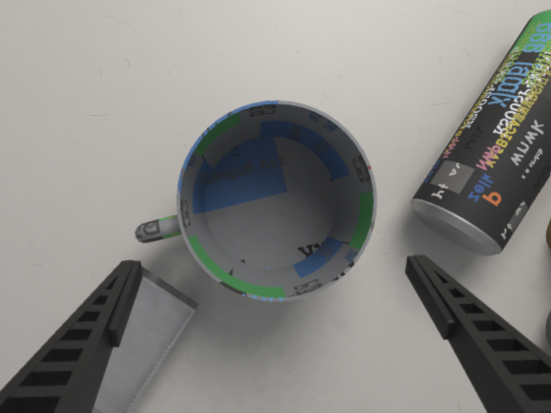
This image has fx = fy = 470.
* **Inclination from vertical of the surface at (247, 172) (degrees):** 90
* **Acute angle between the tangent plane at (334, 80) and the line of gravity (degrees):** 90
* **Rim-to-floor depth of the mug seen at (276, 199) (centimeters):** 7.1
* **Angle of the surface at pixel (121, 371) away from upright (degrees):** 90
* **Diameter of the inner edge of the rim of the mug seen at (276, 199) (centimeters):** 8.7
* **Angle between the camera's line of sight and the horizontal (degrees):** 87
